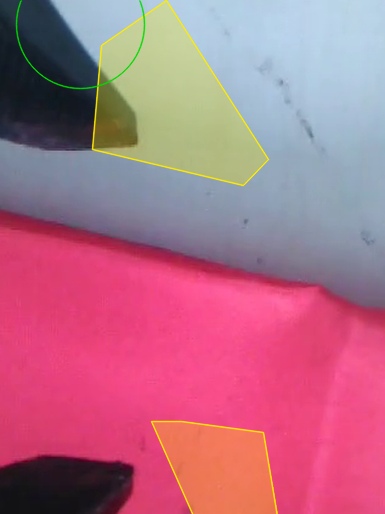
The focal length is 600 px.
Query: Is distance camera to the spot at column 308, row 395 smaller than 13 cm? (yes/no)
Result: no
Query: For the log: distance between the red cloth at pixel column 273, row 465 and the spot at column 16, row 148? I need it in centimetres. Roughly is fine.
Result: approx. 13 cm
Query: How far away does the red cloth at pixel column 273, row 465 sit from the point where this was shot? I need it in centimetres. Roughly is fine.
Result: approx. 19 cm
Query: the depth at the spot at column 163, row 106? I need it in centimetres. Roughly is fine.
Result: approx. 17 cm
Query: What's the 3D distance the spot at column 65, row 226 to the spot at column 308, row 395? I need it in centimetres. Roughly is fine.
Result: approx. 9 cm
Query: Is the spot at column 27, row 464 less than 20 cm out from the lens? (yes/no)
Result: yes
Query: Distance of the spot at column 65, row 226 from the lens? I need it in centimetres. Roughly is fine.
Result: approx. 19 cm
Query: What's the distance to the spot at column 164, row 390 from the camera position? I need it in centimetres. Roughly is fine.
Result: approx. 19 cm
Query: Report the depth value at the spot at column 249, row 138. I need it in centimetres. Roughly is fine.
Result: approx. 16 cm
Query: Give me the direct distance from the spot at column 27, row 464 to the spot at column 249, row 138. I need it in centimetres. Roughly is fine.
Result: approx. 10 cm
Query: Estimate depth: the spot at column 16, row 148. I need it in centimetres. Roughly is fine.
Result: approx. 19 cm
